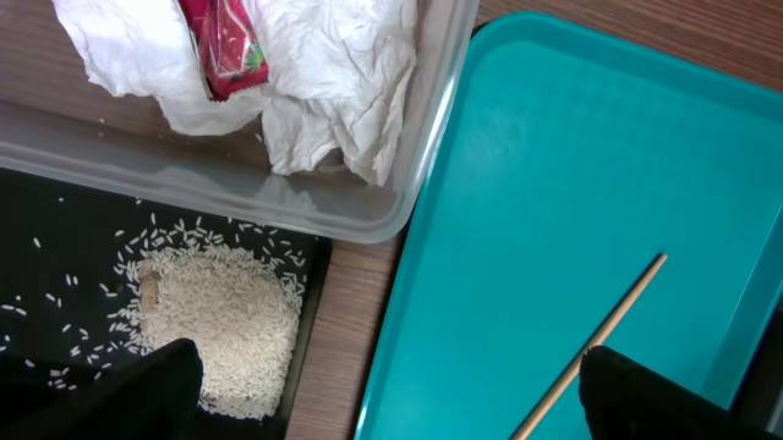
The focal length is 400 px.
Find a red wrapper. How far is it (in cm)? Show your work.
Location: (235, 69)
Edges: (197, 51), (253, 34)
Span in pixels = √((253 − 197)² + (51 − 34)²) = 59 px
Real span ≈ 3.2 cm
Depth = focal length × real span ÷ span in pixels = 400 × 3.2 ÷ 59 = 21.7 cm
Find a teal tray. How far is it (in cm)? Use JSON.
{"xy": [607, 165], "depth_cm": 28.9}
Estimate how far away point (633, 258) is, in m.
0.306
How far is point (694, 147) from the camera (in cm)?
29.4
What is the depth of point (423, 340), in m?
0.302
